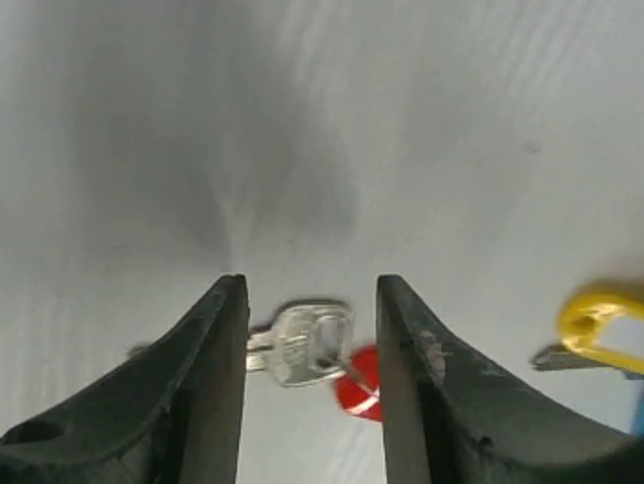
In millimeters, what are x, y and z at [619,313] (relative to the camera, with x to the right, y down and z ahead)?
(80, 19, 194)

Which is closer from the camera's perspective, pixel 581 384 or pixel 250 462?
pixel 250 462

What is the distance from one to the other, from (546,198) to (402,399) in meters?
0.09

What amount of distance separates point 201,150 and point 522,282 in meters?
0.09

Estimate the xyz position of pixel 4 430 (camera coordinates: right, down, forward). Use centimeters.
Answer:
(-7.3, 4.3, 16.4)

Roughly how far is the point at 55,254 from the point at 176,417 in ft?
0.25

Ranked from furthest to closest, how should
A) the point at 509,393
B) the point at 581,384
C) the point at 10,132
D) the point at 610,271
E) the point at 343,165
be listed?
1. the point at 581,384
2. the point at 610,271
3. the point at 343,165
4. the point at 10,132
5. the point at 509,393

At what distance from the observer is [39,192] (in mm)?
136

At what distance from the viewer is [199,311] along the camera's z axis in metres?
0.12

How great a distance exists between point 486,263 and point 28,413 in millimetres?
114

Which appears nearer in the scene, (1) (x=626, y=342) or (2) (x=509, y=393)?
(2) (x=509, y=393)

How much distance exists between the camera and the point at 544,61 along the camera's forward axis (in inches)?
5.98

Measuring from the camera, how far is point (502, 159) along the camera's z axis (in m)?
0.16

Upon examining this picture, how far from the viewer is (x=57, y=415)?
8.1cm

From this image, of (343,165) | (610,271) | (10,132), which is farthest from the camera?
(610,271)

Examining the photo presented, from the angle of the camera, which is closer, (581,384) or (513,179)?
(513,179)

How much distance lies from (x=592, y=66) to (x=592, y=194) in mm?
35

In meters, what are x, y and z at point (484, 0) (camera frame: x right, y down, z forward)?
(0.033, -0.048, 0.140)

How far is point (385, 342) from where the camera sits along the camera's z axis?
127 millimetres

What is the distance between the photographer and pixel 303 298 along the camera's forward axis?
16.8 centimetres

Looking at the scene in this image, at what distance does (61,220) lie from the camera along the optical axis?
0.14 meters

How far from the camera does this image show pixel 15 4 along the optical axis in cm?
11.7

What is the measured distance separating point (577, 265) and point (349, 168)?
0.245 feet
